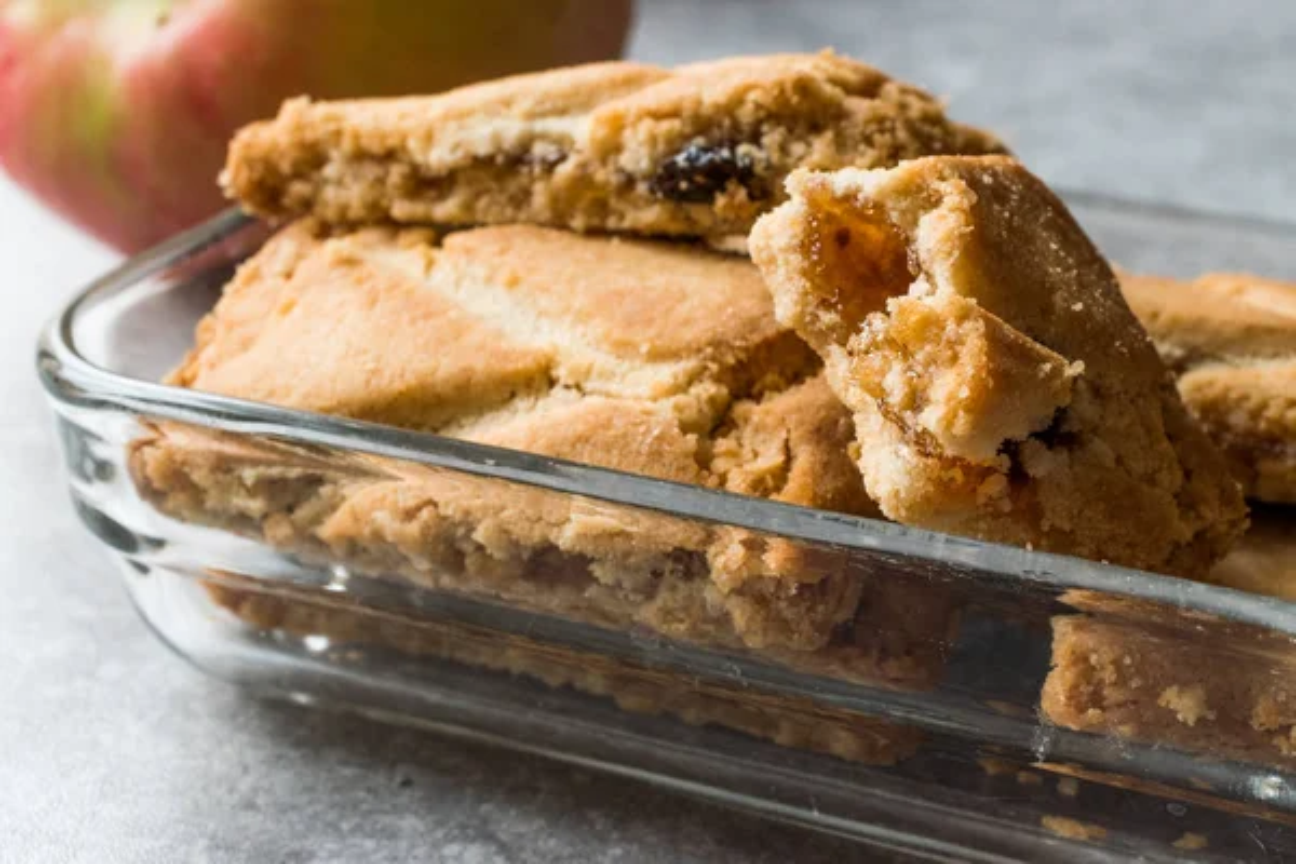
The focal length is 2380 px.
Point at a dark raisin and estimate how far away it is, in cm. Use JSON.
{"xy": [707, 173], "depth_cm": 26.1}
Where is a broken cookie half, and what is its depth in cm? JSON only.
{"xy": [996, 363], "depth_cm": 22.2}
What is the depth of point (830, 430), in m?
0.248
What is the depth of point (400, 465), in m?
0.238
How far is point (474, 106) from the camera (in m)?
0.273
